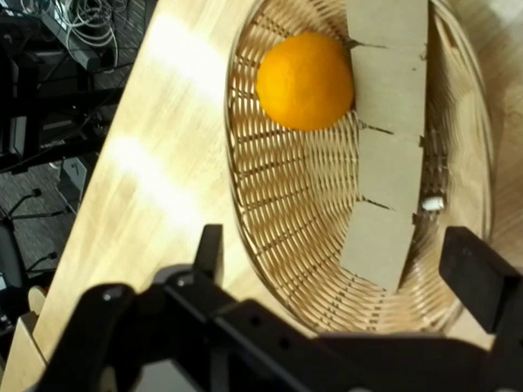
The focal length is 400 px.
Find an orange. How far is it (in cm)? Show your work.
Pixel: (304, 86)
Opposite edges: (257, 93), (351, 72)
Span in the image = √((351 - 257)² + (93 - 72)²) = 96 px
Actual span ≈ 5.9 cm
Depth = focal length · actual span / span in the image = 400 · 5.9 / 96 = 24.6 cm
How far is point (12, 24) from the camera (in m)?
2.03
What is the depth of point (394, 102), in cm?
24.7
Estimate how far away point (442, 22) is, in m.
0.20
